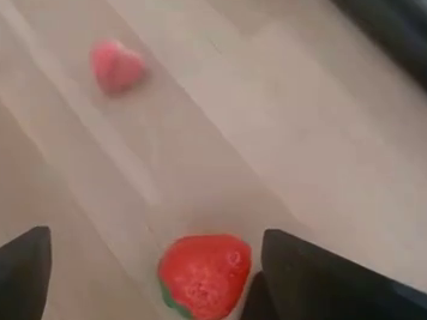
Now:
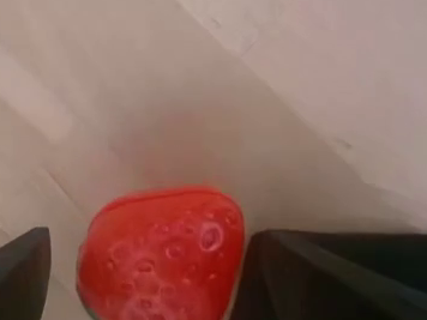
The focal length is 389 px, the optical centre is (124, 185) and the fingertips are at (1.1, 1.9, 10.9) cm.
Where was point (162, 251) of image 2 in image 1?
[208, 261]
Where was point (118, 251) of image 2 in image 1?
[187, 256]
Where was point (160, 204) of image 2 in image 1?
[207, 240]
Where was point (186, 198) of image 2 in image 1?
[221, 238]
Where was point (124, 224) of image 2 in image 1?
[189, 247]
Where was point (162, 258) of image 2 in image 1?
[208, 264]
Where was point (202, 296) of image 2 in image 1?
[226, 285]
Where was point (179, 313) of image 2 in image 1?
[214, 292]
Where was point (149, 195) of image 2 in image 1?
[202, 235]
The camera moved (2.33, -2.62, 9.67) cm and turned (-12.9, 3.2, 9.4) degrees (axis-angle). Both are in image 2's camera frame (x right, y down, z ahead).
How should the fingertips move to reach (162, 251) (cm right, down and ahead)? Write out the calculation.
Match in image 1: (208, 261)
Lens distortion: small
With the camera's turn undone = (208, 261) rotated by (12.9, -3.2, -9.4) degrees = (188, 160)
Parallax in y = 160 - 251 = -91 px
Pixels from centre = 160 - 185 = -25 px
Depth = (focal length * move down - pixels from centre * move ahead) / parallax = (389 * (-2.62) - (-25) * 9.67) / (-91) = (-1019.18 - (-241.75)) / (-91) = -777.43 / (-91) = 8.5 cm
Right of the camera = (x - centre x) * depth / focal length = (162 - 124) * 8.5 / 389 = 0.8 cm
Down from the camera = (y - centre y) * depth / focal length = (251 - 185) * 8.5 / 389 = 1.4 cm
Offset = (right, down, depth) - fingertips = (0.8, 1.4, 8.5) - (1.1, 1.9, 10.9) = (-0.3, -0.5, -2.4) cm
Would closing now pinch that exact spot? maybe
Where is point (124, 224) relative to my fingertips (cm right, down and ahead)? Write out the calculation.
Match in image 1: (189, 247)
Lens distortion: small
With the camera's turn undone = (189, 247) rotated by (12.9, -3.2, -9.4) degrees = (168, 150)
Parallax in y = 150 - 224 = -74 px
Pixels from centre = 150 - 185 = -35 px
Depth = (focal length * move down - pixels from centre * move ahead) / parallax = (389 * (-2.62) - (-35) * 9.67) / (-74) = (-1019.18 - (-338.45)) / (-74) = -680.73 / (-74) = 9.2 cm
Right of the camera = (x - centre x) * depth / focal length = (124 - 124) * 9.2 / 389 = 0.0 cm
Down from the camera = (y - centre y) * depth / focal length = (224 - 185) * 9.2 / 389 = 0.9 cm
Offset = (right, down, depth) - fingertips = (0.0, 0.9, 9.2) - (1.1, 1.9, 10.9) = (-1.1, -1.0, -1.7) cm
Would closing now pinch that exact spot? maybe
